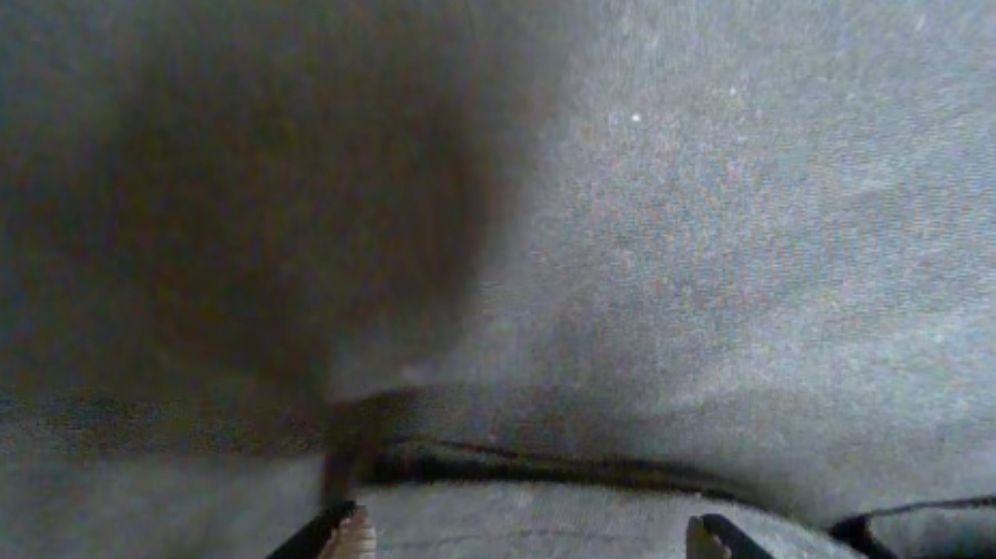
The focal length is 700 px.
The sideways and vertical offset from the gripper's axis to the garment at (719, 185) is 30 mm right and 38 mm up.
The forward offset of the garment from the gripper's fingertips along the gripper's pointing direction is 37 mm.
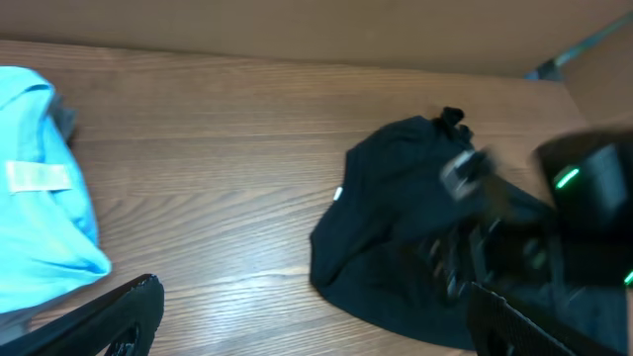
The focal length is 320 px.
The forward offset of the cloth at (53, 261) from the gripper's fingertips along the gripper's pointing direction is 150 mm.
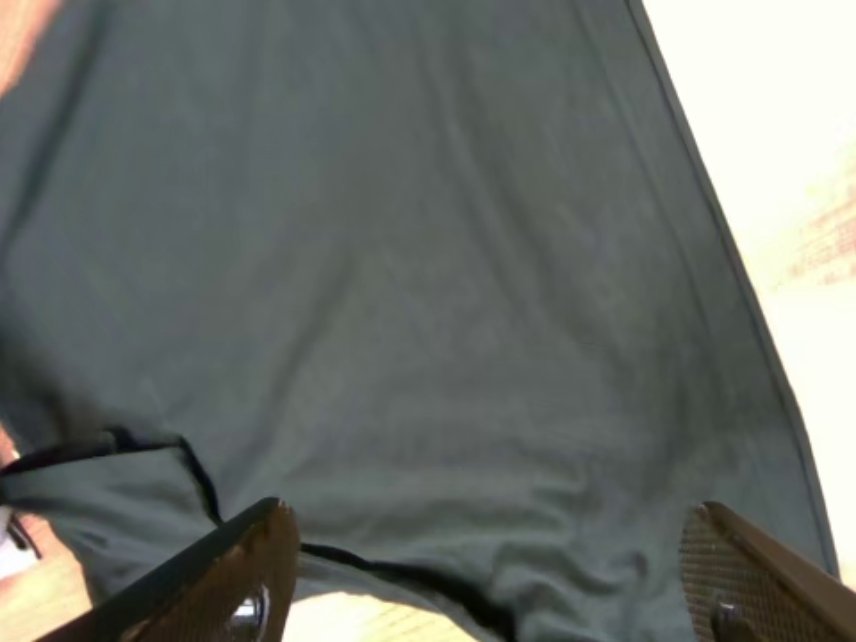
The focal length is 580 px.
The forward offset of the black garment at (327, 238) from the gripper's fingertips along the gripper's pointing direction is 220 mm.
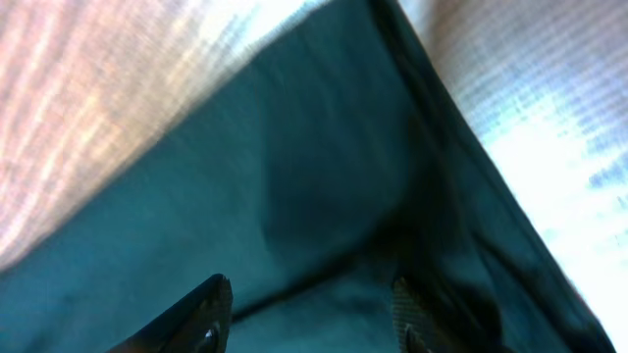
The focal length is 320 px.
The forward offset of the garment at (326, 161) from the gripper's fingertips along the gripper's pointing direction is 22 mm.
